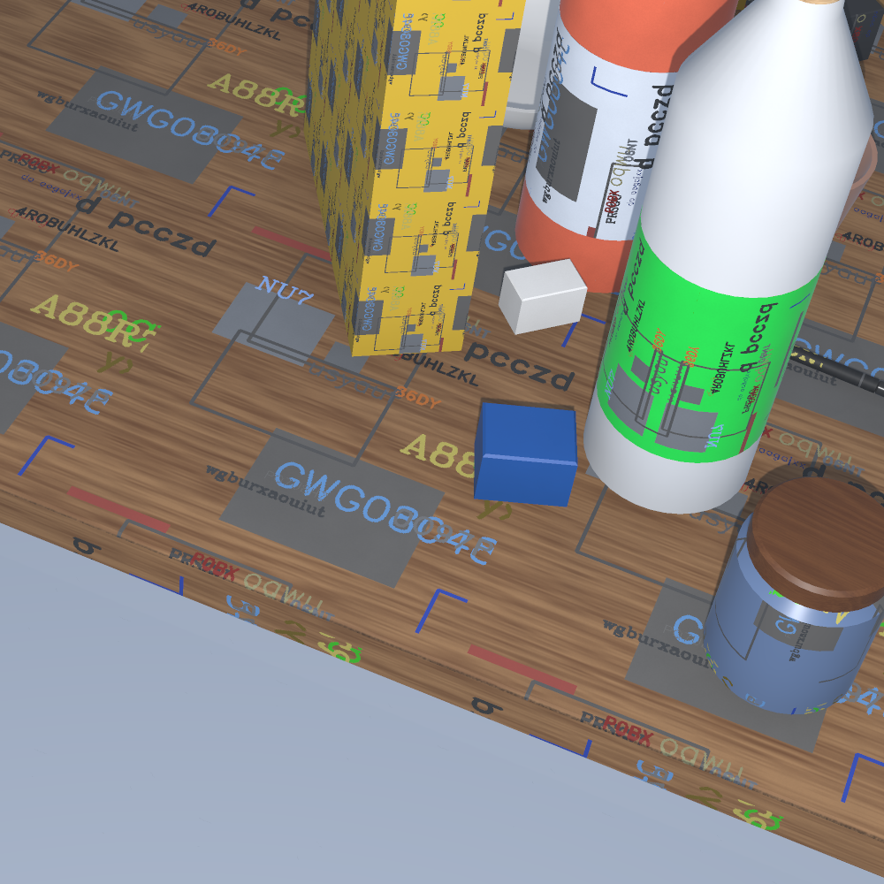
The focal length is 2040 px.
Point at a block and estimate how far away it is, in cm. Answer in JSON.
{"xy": [525, 454], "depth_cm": 99.9}
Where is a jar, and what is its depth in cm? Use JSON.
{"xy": [799, 597], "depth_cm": 89.4}
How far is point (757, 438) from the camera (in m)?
1.016
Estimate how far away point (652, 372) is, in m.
0.968
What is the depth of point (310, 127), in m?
1.163
